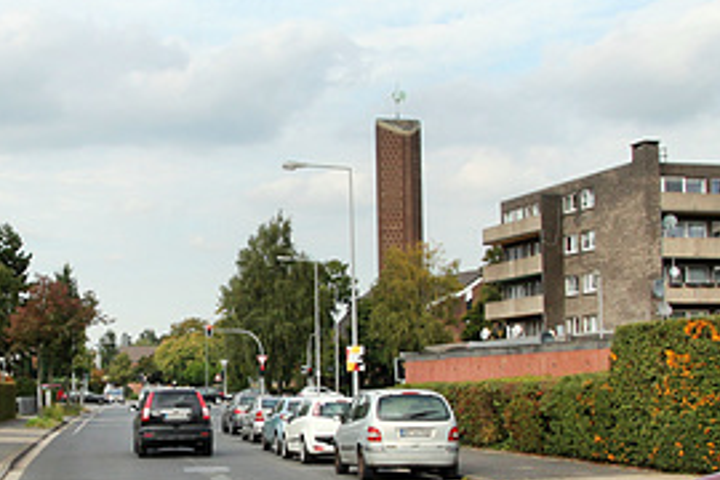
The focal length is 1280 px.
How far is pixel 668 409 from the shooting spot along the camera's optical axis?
22.3 meters

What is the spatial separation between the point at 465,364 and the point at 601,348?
9260 millimetres

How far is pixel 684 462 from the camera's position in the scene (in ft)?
71.9

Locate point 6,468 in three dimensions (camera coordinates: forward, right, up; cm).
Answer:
(2603, -743, -480)

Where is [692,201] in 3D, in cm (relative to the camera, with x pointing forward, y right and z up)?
(7924, 1940, 214)

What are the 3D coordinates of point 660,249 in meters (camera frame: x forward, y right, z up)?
(76.95, 17.13, -0.67)

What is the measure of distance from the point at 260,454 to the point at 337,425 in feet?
18.4

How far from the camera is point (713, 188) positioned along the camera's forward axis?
8171cm

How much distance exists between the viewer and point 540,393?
2820 centimetres

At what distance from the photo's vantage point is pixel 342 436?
78.2ft

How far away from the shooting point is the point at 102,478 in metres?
23.5

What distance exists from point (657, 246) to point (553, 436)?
2045 inches

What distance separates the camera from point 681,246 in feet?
254

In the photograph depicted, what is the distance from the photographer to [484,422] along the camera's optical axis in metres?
31.8

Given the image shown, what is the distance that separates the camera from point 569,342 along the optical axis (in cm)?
3779

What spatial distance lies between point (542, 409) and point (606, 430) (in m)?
3.09

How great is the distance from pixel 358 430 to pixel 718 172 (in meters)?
63.9

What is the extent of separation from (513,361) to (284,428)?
37.7 ft
